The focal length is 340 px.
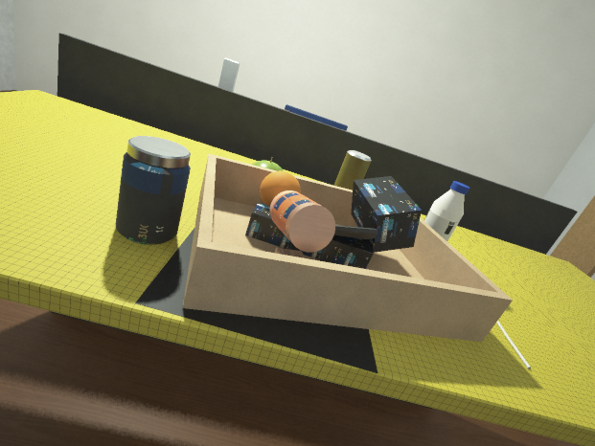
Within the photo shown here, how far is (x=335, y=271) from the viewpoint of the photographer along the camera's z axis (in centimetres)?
35.6

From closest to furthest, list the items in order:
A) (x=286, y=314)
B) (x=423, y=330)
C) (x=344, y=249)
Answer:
(x=286, y=314) → (x=423, y=330) → (x=344, y=249)

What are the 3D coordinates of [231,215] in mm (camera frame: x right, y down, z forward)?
(-109, -12, 553)

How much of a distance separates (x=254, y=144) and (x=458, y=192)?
0.581 meters

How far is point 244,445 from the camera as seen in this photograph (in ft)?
3.437

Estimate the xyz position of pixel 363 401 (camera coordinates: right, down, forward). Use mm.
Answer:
(264, 714, 1345)

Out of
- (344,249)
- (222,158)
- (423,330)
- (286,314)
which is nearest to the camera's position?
(286,314)

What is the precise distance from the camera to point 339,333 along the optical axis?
0.384 metres

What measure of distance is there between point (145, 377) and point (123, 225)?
3.130 feet

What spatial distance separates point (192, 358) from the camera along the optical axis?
1.263 meters

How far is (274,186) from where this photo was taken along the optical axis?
0.520 m

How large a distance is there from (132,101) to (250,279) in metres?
0.818

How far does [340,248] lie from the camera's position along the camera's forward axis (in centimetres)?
50.4

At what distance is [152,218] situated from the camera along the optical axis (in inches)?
15.54

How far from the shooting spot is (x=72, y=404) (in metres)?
0.990

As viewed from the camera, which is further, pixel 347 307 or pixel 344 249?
pixel 344 249

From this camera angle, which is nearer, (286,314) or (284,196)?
(286,314)

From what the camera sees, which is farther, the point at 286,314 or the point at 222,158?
the point at 222,158

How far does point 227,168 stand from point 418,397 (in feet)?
1.418

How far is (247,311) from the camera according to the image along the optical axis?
1.178ft

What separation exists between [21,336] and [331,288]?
1265 millimetres

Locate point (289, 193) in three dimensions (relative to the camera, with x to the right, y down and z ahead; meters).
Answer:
(-0.010, -0.039, 0.449)

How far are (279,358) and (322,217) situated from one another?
15.8 centimetres
